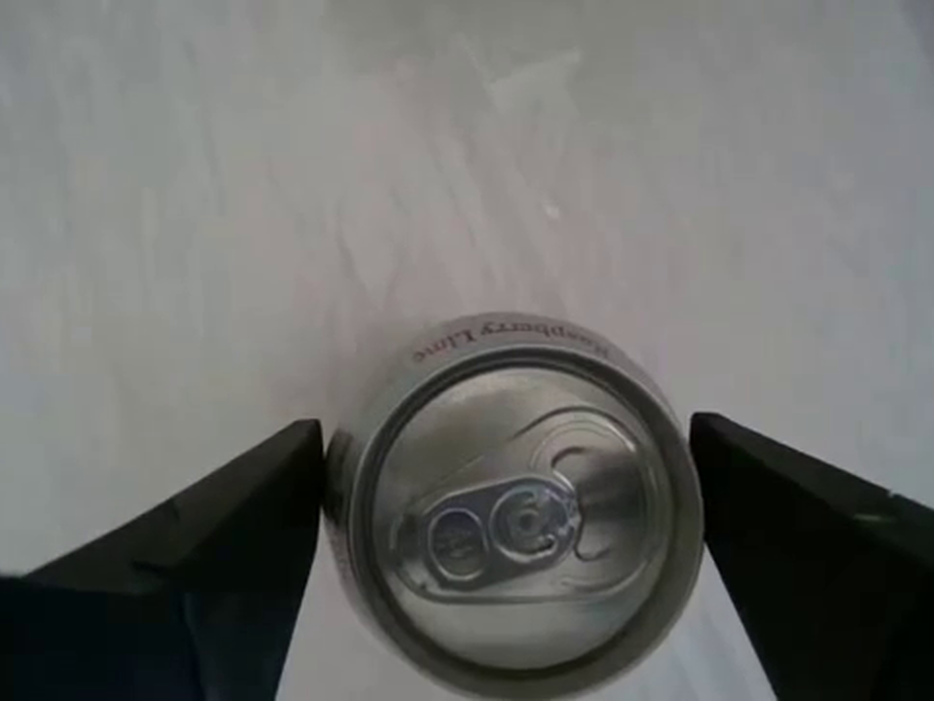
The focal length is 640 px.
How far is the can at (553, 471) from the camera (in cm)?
8.8
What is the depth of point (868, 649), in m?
0.067
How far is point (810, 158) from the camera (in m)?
0.212
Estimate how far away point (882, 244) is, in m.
0.213
